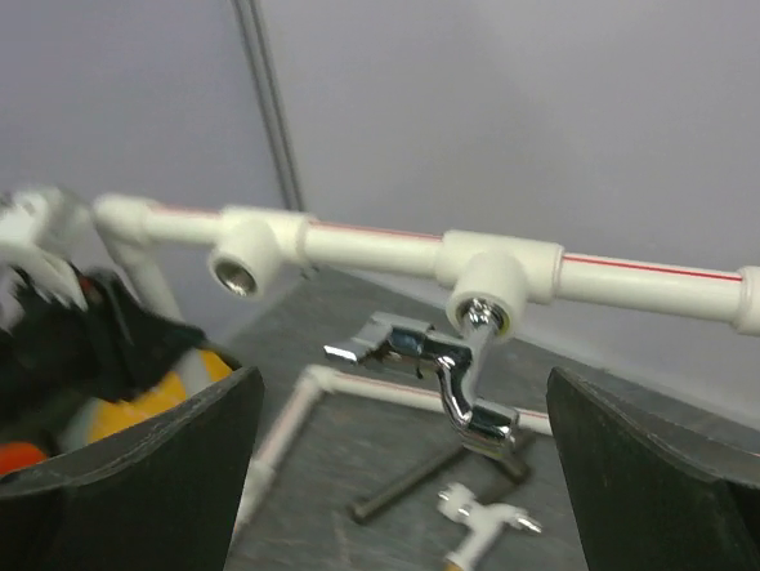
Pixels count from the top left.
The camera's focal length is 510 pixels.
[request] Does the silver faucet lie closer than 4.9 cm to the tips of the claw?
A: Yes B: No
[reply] B
